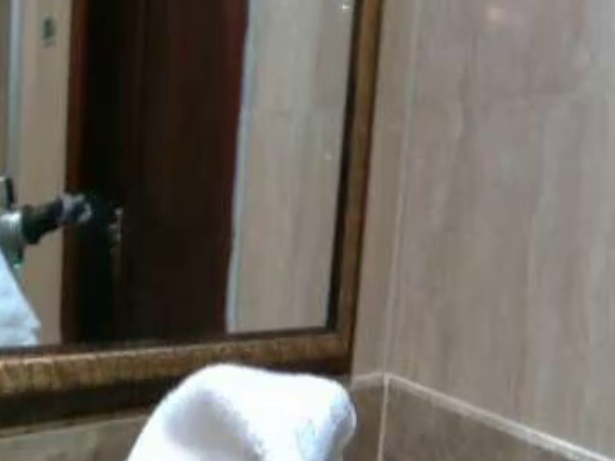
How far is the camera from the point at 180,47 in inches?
50.71

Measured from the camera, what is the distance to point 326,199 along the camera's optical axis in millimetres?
862

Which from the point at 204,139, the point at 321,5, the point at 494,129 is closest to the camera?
the point at 494,129

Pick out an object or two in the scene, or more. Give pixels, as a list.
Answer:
- towel [226,460]

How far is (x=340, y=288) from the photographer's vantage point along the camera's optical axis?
67.7 cm

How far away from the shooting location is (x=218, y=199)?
3.600ft

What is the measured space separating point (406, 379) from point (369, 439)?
78 mm

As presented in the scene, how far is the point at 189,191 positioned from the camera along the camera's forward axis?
1.191 metres

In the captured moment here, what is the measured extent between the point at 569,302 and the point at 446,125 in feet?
0.754

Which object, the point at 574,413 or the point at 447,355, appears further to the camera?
the point at 447,355

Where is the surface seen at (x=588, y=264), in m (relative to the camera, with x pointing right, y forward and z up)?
(0.294, 0.615, -0.029)

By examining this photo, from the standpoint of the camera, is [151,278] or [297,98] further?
[151,278]

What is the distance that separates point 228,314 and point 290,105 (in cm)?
29.2

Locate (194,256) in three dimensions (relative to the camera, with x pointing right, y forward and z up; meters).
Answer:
(-0.236, 1.154, -0.041)

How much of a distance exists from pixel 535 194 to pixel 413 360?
214 millimetres

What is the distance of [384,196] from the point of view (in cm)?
77.7

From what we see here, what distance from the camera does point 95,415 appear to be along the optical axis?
487 millimetres

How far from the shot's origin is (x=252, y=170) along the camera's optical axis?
0.982m
